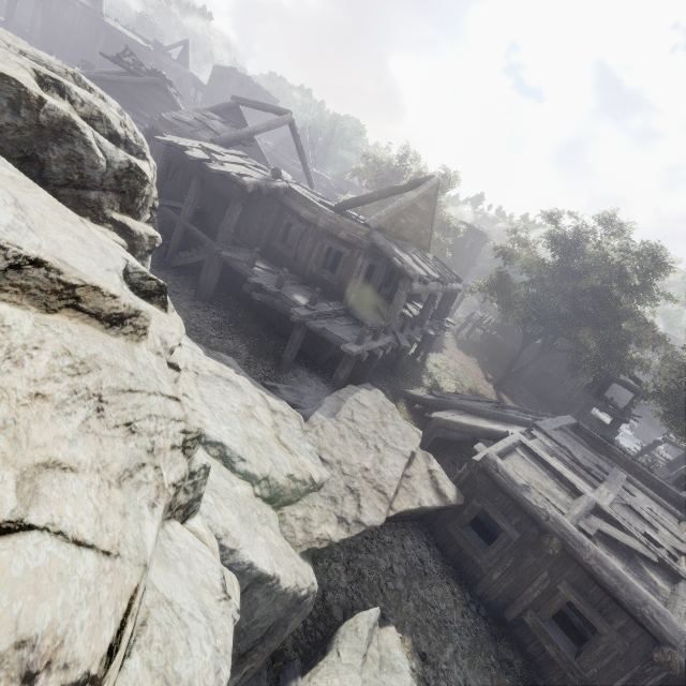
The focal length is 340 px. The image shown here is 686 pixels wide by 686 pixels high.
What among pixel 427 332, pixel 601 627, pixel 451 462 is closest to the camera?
pixel 601 627

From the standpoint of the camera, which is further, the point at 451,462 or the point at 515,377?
the point at 515,377

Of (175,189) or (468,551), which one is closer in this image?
(468,551)

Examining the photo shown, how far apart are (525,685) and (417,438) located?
17.8 feet

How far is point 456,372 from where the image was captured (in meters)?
23.5

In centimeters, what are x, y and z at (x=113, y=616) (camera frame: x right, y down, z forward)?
(-89, 105, 132)

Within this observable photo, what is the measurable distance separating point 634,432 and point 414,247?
5098cm

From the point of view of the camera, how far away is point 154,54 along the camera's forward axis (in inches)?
1620

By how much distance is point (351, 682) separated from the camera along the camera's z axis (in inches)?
198

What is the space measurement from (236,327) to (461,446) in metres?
10.6

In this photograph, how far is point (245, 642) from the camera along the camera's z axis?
4418 millimetres

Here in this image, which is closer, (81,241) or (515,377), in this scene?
(81,241)

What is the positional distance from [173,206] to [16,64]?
39.3 feet

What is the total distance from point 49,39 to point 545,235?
173 feet

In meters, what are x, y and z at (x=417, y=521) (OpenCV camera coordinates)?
(2.13, 5.10, 9.80)

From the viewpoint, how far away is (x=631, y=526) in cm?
862

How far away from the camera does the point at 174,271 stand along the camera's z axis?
48.7ft

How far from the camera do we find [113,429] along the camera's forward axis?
205 centimetres

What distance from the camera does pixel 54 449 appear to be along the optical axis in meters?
1.59

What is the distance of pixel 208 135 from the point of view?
16750 mm

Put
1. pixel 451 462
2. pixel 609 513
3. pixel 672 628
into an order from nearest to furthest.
pixel 672 628 < pixel 609 513 < pixel 451 462

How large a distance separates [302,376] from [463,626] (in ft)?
28.1

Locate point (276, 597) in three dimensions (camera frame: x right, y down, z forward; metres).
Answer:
(-0.91, 3.45, 4.65)
